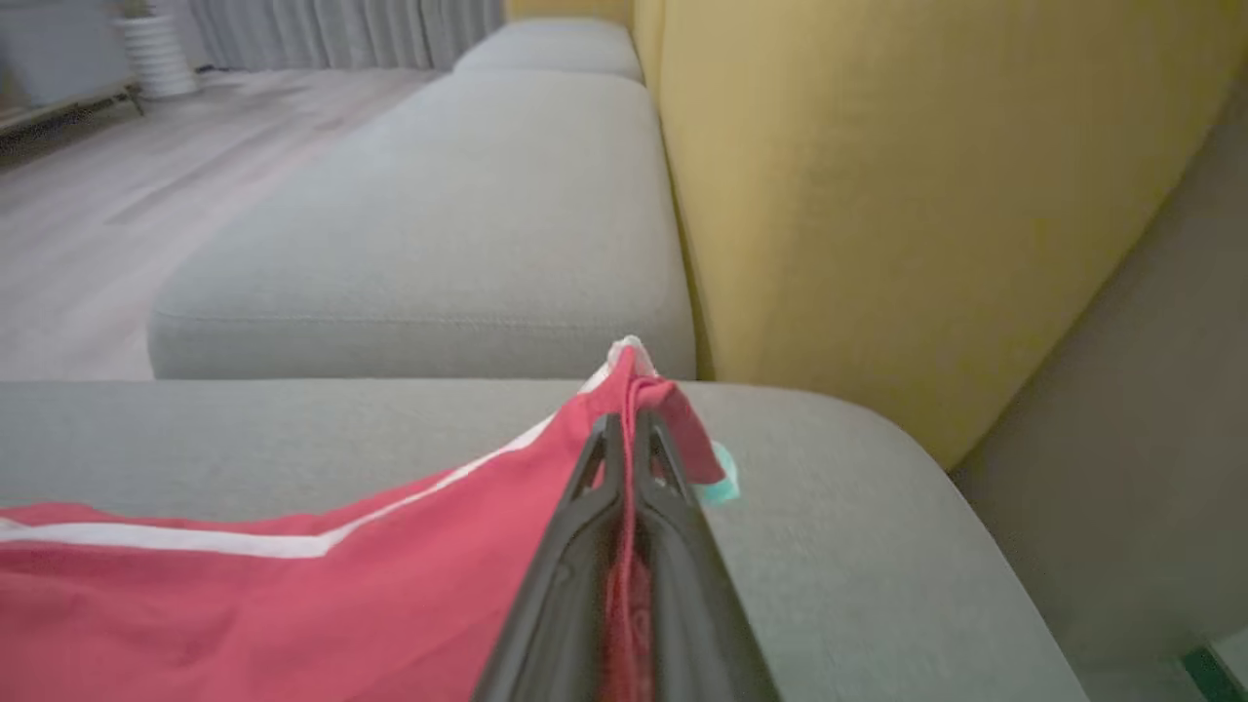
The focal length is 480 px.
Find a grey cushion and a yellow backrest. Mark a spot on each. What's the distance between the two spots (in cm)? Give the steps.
Grey cushion: at (461, 252), depth ≈ 48.9 cm
Yellow backrest: at (929, 149), depth ≈ 31.1 cm
Difference across the image ≈ 36.8 cm
Depth difference = 48.9 − 31.1 = 17.8 cm
Distance = √(difference across the image² + depth difference²) = √(36.8² + 17.8²) = 40.9 cm
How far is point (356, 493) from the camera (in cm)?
25.0
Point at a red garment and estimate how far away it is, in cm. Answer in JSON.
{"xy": [261, 598], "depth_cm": 17.0}
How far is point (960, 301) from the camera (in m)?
0.39
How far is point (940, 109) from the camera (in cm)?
29.6
